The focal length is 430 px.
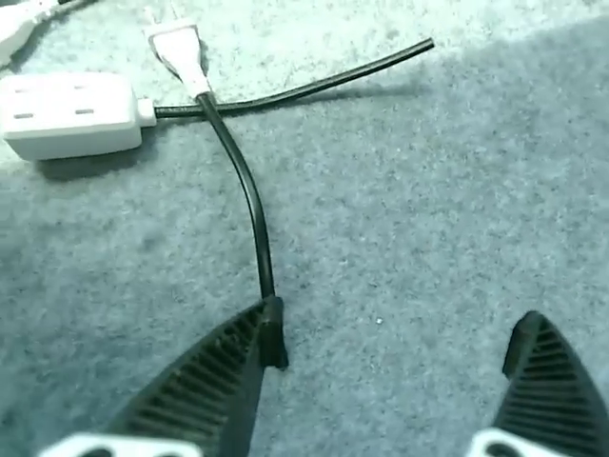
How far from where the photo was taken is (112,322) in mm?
165

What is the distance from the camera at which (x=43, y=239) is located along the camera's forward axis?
0.565ft

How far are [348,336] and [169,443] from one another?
100 mm

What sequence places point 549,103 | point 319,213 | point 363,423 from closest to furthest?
1. point 363,423
2. point 319,213
3. point 549,103

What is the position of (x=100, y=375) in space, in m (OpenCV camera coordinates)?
(-0.079, 0.054, 0.159)

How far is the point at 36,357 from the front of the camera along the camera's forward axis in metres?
0.159

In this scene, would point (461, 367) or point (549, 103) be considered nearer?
point (461, 367)

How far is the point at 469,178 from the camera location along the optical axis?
196 millimetres

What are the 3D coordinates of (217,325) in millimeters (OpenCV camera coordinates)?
(-38, 38, 168)

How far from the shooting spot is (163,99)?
0.646ft

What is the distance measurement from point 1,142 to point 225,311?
4.78 inches

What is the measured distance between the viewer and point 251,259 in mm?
176

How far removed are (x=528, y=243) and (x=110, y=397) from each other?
0.179m

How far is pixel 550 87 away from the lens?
21.6 cm

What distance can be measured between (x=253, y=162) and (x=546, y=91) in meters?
0.150

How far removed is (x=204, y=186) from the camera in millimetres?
185

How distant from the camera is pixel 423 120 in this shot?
20.4 cm

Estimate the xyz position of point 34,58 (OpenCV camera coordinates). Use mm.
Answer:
(-129, -78, 197)

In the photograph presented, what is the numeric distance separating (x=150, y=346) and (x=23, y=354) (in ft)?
0.151

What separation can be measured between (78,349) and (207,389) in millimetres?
98

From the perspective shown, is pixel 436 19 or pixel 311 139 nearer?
pixel 311 139

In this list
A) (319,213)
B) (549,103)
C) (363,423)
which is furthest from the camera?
(549,103)

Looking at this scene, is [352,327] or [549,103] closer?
[352,327]
